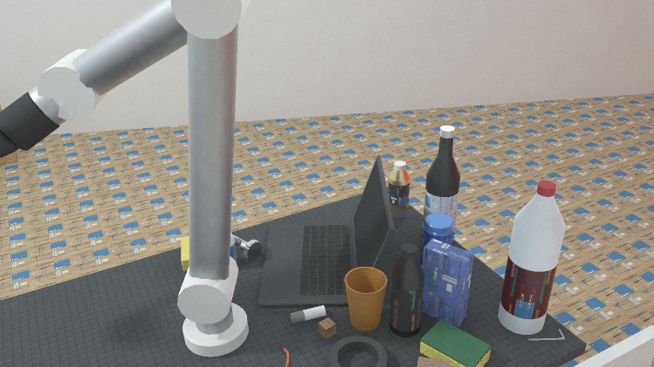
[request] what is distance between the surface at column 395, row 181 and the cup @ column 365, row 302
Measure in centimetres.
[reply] 46 cm
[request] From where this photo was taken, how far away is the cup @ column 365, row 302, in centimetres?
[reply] 106 cm
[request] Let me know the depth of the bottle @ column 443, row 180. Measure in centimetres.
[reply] 124 cm
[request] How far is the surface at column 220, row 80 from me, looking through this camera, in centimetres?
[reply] 82 cm
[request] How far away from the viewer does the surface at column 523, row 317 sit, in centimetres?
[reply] 107 cm
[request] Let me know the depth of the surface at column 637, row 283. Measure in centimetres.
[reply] 228 cm
